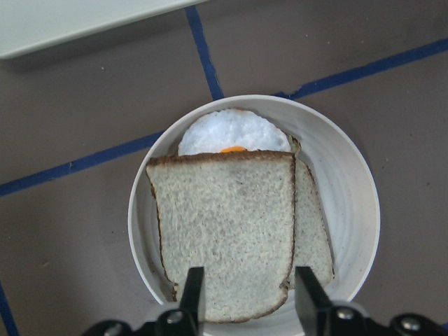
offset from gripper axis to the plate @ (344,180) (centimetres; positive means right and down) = 8.7, -3.5
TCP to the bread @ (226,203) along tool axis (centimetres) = 8.5
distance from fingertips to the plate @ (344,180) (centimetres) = 14.9
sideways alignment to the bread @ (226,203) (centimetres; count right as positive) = -1.1
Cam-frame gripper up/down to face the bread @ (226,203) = up
